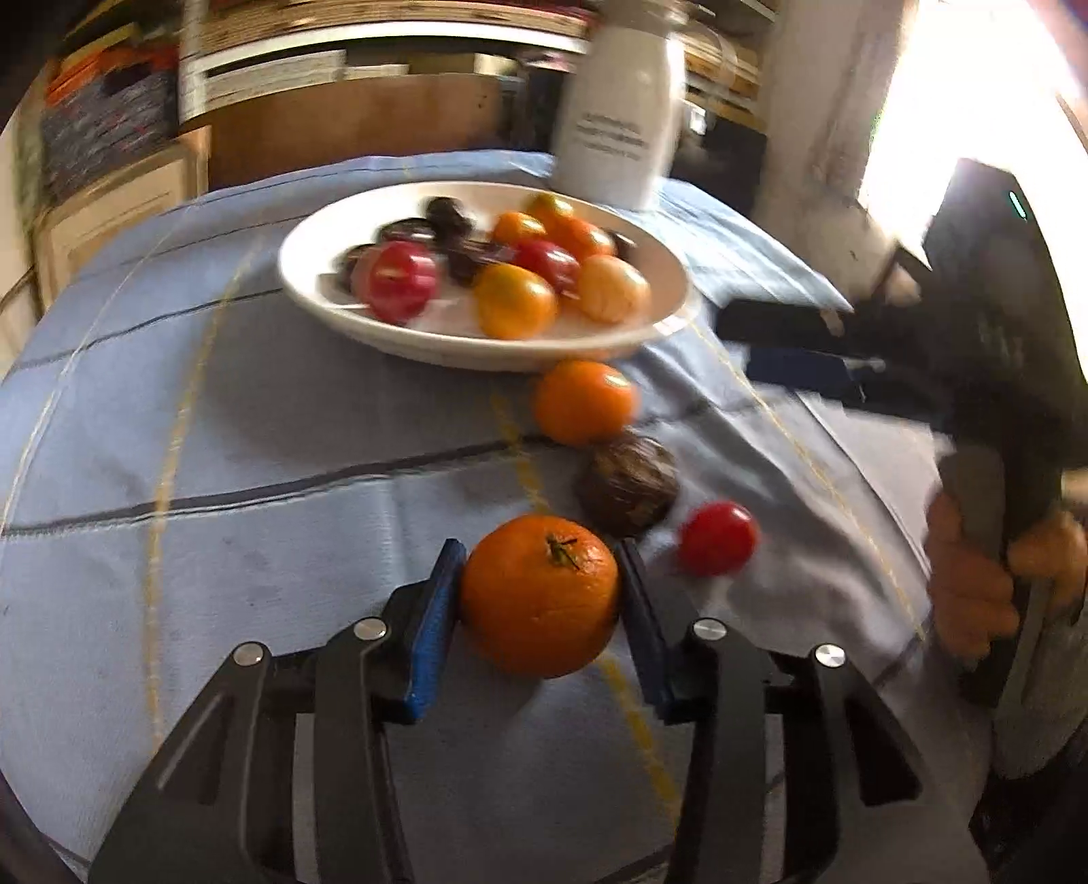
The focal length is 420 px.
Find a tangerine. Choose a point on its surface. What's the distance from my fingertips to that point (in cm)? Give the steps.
Where the fingertips would meet: at (537, 556), depth: about 13.1 cm
Tangerine: at (542, 578), depth: about 9.3 cm
Forward = object depth - fingertip depth = 9.3 - 13.1 = -3.8 cm
Right of the fingertips: about 0.1 cm
Down from the fingertips: about -0.5 cm
Straight-line distance = sqrt(forward^2 + right^2 + down^2) = sqrt((-3.8)^2 + 0.1^2 + (-0.5)^2) = 3.8 cm
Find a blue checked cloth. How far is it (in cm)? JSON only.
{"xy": [330, 462], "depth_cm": 15.4}
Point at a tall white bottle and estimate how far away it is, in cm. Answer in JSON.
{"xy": [621, 109], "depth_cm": 33.8}
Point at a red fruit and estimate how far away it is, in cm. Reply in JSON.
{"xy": [719, 538], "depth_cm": 13.2}
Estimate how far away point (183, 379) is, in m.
0.167
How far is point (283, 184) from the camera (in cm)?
39.6
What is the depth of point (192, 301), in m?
0.213
